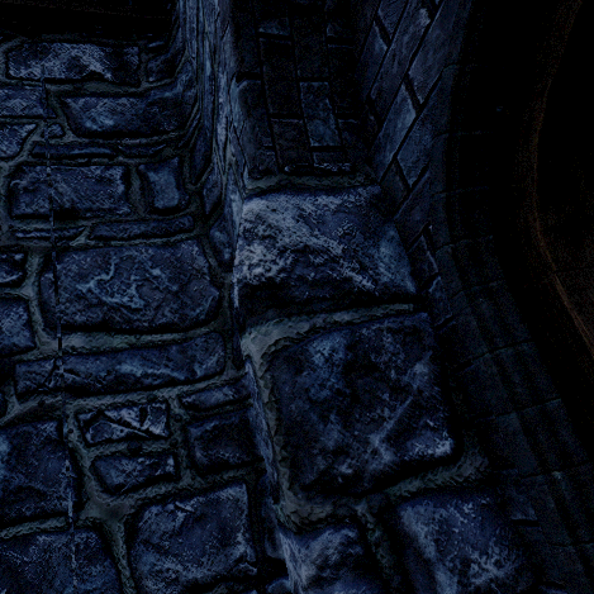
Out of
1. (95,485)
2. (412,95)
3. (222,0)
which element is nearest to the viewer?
(412,95)

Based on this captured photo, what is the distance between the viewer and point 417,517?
4.19 feet

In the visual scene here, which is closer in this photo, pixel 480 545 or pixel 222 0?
pixel 480 545

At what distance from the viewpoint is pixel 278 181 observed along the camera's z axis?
1.83 m

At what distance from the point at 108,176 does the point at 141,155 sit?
367 millimetres

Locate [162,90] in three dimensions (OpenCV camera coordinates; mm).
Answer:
(-1259, -1930, 4071)

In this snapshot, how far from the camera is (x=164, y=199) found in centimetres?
358

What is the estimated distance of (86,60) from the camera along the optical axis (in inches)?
162

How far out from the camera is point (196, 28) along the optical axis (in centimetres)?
320

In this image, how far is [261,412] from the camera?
154cm

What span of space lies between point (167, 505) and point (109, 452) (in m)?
0.51

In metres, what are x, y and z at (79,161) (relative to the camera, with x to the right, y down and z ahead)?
(-1.81, -1.11, 3.57)

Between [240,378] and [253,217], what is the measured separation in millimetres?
1451

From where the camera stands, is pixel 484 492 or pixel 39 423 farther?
pixel 39 423

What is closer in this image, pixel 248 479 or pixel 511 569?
pixel 511 569

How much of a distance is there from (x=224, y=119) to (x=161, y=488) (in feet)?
7.80

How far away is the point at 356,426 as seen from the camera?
54.3 inches

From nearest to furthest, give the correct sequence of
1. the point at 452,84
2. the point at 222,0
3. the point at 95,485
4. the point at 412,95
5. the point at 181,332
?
the point at 452,84, the point at 412,95, the point at 222,0, the point at 95,485, the point at 181,332

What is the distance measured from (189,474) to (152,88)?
354 cm

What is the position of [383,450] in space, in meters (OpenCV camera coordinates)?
(0.30, 0.54, 1.36)

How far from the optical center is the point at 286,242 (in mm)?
1676

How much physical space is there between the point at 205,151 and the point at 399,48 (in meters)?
2.13

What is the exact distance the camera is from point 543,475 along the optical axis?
1059 millimetres
